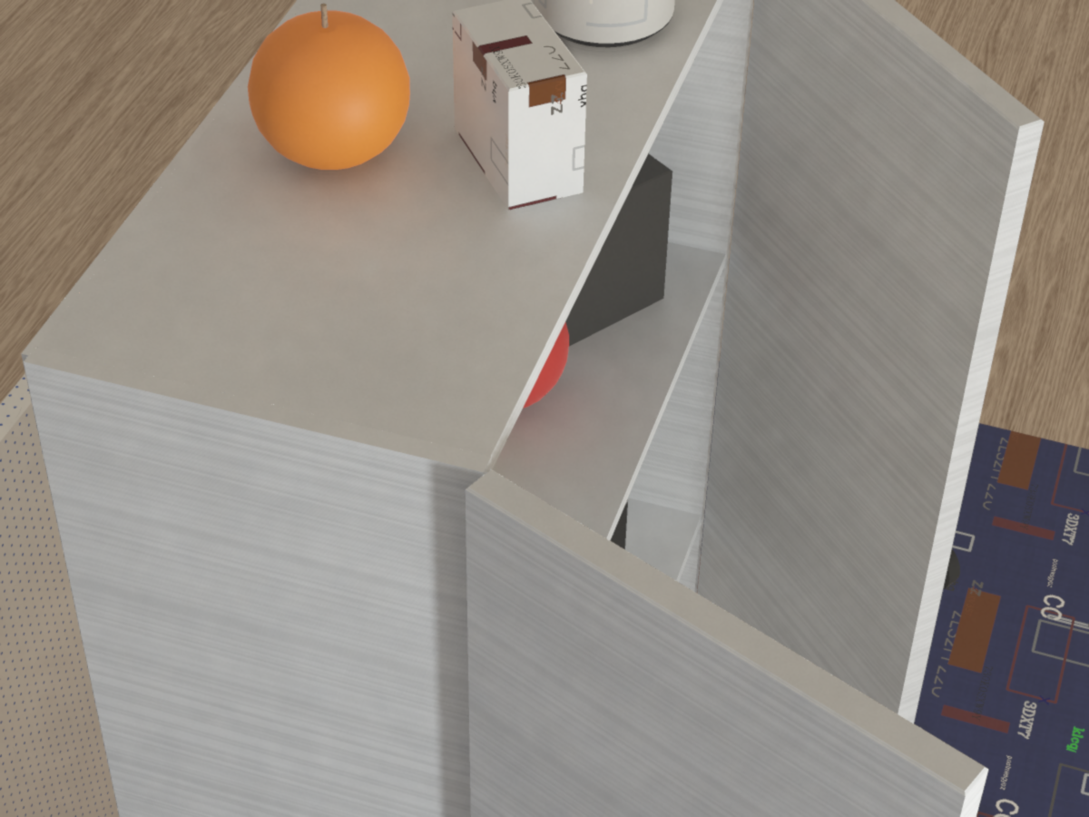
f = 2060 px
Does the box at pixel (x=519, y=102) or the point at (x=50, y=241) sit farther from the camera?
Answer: The point at (x=50, y=241).
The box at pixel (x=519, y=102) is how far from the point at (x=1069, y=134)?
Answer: About 274.3 cm.
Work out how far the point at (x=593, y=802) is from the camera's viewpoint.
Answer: About 79.8 cm.
